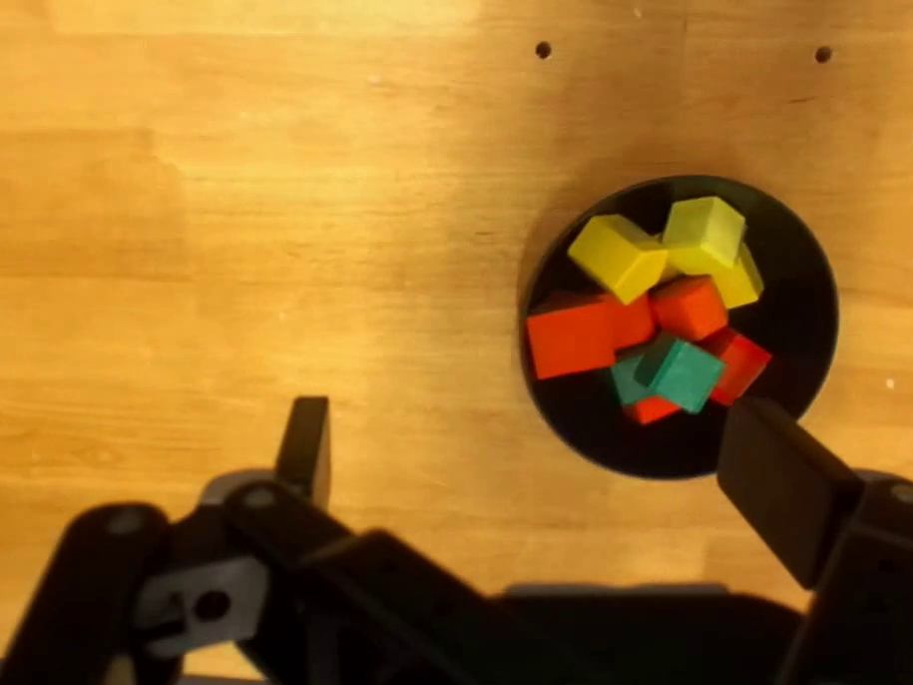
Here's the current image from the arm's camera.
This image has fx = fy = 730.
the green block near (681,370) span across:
4.1 centimeters.
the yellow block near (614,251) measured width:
5.2 centimeters.
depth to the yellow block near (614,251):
40.7 centimeters.
